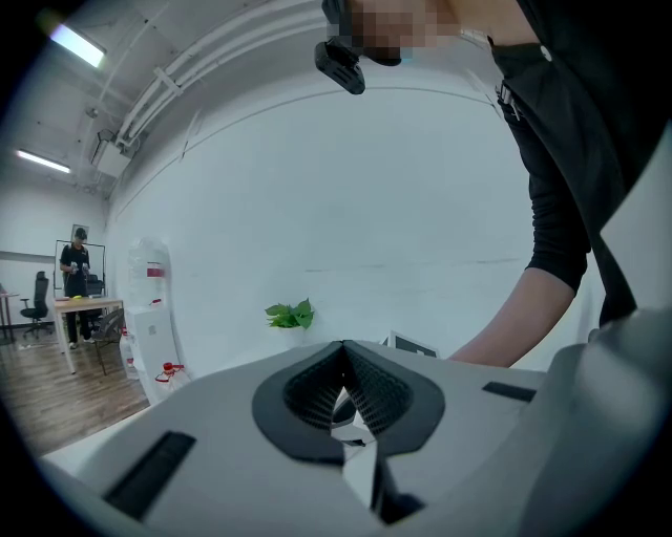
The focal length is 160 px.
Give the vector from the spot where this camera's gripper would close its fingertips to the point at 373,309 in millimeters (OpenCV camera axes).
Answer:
(130, 118, 490)

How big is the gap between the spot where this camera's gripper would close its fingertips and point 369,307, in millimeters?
518

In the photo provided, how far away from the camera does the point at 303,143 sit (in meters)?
0.688

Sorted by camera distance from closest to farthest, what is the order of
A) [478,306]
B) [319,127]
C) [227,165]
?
[478,306], [319,127], [227,165]

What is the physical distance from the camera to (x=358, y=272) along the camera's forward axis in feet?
2.028

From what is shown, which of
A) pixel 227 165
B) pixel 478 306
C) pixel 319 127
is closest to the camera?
pixel 478 306

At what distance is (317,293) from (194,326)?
862 millimetres

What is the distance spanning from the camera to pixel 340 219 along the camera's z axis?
25.10 inches

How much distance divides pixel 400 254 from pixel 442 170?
0.436 meters

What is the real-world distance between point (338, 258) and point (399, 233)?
262mm

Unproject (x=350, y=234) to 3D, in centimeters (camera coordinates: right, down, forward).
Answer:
(5.0, -12.9, 62.9)

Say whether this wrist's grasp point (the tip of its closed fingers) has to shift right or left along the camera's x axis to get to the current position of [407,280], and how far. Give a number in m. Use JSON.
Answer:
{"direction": "right", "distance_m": 0.263}

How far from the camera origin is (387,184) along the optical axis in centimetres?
60.6

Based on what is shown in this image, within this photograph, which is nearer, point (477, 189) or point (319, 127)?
point (477, 189)

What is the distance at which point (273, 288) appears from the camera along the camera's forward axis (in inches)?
26.64

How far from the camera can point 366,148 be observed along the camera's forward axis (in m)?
0.625

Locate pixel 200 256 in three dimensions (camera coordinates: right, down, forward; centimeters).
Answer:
(-82.2, -5.9, 77.2)

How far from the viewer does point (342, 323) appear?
2.026 feet

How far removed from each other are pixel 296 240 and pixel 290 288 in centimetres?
21.1

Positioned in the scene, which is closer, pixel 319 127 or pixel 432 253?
pixel 432 253

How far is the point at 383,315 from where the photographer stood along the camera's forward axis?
59.1 centimetres

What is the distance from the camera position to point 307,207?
26.22 inches

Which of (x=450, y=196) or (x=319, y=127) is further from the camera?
(x=319, y=127)

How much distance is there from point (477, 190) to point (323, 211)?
2.288ft

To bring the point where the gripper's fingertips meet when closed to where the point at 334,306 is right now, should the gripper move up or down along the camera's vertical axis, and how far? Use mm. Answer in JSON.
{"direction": "down", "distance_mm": 111}

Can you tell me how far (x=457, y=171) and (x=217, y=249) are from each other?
1252 mm

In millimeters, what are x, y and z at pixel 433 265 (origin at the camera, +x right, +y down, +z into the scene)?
(372, -2, 566)
